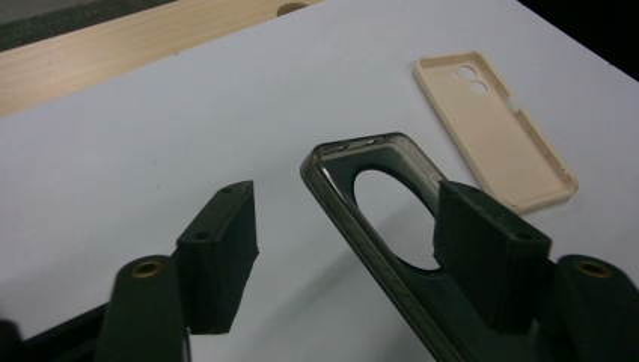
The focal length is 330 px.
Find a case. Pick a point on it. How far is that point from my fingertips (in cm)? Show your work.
Where the fingertips would meet: pixel (347, 202), depth ≈ 11.4 cm
Case: pixel (525, 177), depth ≈ 27.9 cm
Forward = object depth − fingertip depth = 27.9 − 11.4 = 16.5 cm
Right of the fingertips ≈ 16.7 cm
Down from the fingertips ≈ -1.1 cm
Straight-line distance = √(forward² + right² + down²) = √(16.5² + 16.7² + (-1.1)²) = 23.5 cm
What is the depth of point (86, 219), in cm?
20.9
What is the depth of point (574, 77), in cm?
35.3
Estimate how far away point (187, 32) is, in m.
0.34
